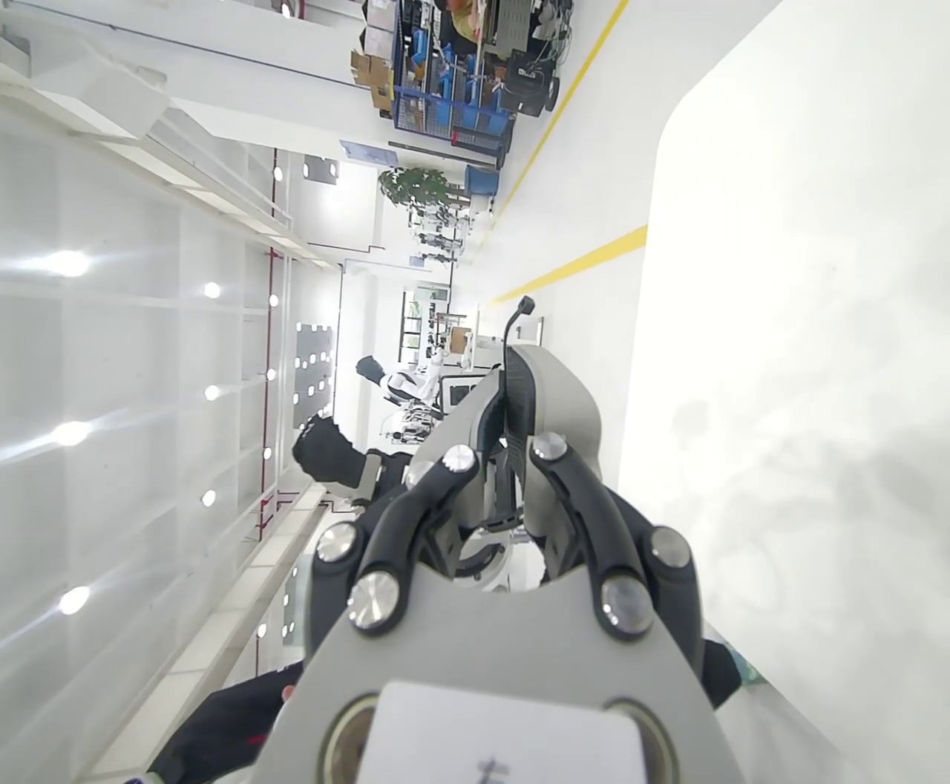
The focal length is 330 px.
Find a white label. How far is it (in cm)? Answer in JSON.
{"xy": [427, 736], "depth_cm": 4.4}
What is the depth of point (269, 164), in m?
6.172
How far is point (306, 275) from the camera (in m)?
6.780
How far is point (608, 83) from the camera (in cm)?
203.4
